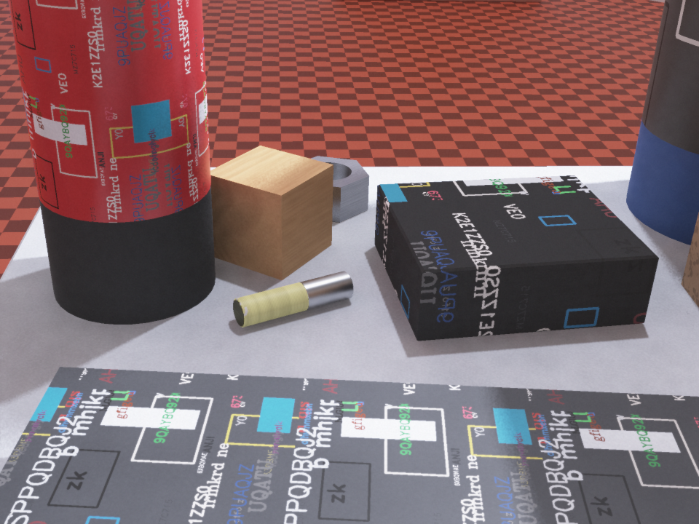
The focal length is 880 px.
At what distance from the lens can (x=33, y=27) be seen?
10.33 inches

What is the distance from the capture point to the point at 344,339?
0.996 feet

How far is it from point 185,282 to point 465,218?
105mm

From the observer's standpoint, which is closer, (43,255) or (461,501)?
(461,501)

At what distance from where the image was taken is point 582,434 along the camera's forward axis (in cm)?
22.6

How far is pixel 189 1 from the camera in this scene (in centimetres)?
27.4

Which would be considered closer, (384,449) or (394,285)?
(384,449)

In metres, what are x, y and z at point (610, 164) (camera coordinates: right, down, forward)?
(0.615, -0.229, 2.061)

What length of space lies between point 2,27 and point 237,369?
3.071 meters

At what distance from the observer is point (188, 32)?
0.276 meters

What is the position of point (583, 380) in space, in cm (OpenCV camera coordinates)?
(7.7, 3.9, 28.7)

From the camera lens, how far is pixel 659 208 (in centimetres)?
38.1

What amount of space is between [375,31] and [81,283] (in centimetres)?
292.4

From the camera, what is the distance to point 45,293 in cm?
32.5

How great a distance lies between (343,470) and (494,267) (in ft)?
0.355

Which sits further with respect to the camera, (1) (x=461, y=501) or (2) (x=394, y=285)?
(2) (x=394, y=285)

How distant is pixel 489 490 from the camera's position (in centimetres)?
20.7

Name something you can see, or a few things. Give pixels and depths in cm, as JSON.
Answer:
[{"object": "cube", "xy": [271, 210], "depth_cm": 32.6}]
